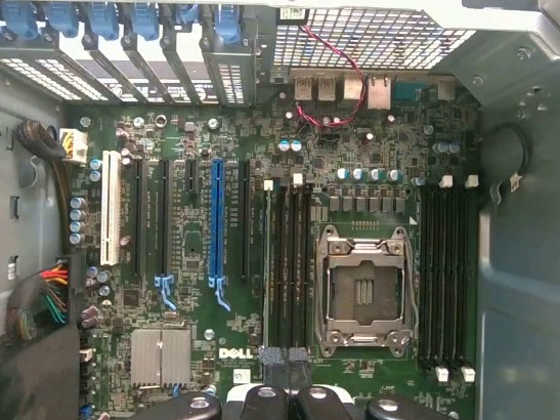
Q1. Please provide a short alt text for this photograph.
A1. The interior of an open Dell computer case is viewed from above, with gripper fingers at the bottom edge.

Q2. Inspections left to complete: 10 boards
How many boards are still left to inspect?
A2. 10 boards

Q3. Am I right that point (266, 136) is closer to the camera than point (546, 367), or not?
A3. nope

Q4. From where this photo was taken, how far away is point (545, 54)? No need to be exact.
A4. About 208mm.

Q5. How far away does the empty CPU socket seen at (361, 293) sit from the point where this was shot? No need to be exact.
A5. Depth: 325mm.

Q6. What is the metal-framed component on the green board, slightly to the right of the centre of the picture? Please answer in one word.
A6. Socket

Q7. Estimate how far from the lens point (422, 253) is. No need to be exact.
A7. 328mm from the camera.

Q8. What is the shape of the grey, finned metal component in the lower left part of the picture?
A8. The grey, finned metal component is roughly square.

